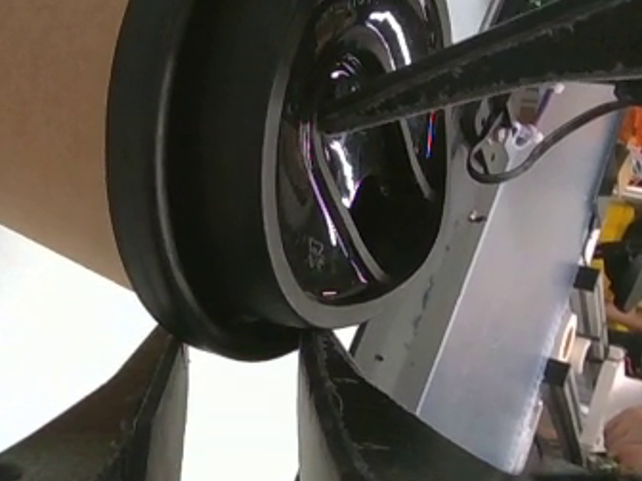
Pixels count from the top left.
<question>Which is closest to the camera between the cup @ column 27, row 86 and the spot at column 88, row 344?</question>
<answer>The cup @ column 27, row 86.</answer>
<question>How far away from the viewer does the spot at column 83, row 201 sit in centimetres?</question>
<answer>11.8 cm.</answer>
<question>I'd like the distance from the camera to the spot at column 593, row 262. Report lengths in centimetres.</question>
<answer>93.5 cm.</answer>
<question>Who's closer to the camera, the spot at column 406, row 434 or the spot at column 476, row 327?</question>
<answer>The spot at column 406, row 434.</answer>
